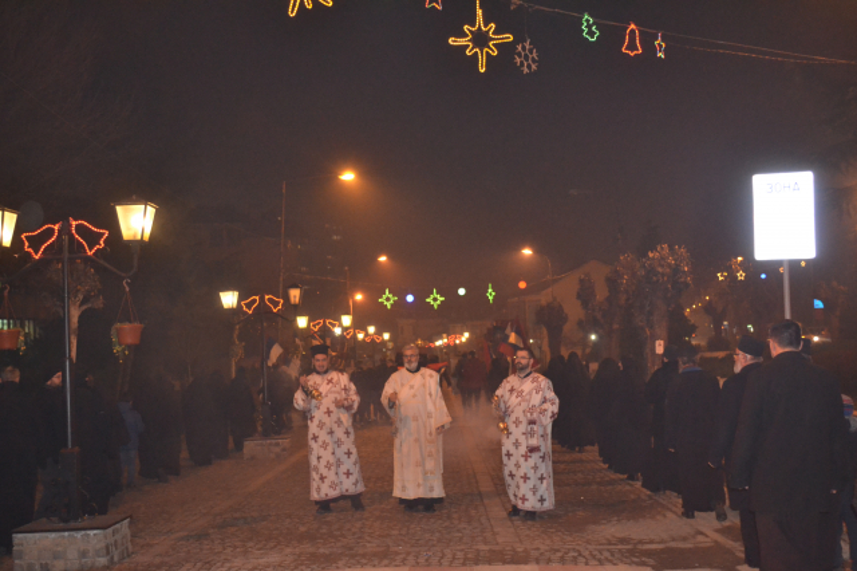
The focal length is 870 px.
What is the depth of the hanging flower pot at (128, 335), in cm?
1068.0
